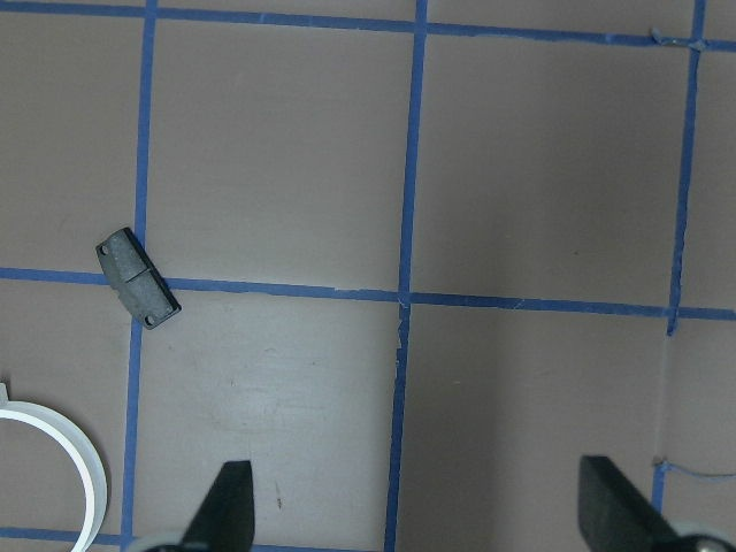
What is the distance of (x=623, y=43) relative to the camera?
1.551 feet

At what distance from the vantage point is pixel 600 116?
47.5 centimetres

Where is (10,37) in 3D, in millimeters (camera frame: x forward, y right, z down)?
(474, -322, -216)

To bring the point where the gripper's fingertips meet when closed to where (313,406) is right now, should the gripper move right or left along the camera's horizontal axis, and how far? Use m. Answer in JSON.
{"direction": "left", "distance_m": 0.065}

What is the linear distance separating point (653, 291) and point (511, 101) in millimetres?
213

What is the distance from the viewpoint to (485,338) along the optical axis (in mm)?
482

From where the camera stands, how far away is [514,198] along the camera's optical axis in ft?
1.569

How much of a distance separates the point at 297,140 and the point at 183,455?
0.304m

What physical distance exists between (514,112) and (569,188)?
84 millimetres

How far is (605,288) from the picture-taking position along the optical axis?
48.1 centimetres

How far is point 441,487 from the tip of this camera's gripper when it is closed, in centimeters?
35.7

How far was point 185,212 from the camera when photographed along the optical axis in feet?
1.573

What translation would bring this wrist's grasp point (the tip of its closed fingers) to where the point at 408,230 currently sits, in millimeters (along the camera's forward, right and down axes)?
(319, 22, -100)

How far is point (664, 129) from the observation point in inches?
18.72

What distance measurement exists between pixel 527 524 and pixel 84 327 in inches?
17.38

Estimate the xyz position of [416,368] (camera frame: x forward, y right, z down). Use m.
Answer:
(0.483, 0.042, 0.082)

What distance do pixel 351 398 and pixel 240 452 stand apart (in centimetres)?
11.2

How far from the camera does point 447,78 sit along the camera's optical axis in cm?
47.5

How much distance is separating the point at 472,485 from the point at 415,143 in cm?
31.5

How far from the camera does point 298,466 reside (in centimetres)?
48.7

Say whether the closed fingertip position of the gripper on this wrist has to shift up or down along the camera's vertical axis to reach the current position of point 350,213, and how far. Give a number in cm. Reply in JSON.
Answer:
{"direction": "up", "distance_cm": 11.6}

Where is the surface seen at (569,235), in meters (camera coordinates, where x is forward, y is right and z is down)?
(0.479, 0.179, -0.039)
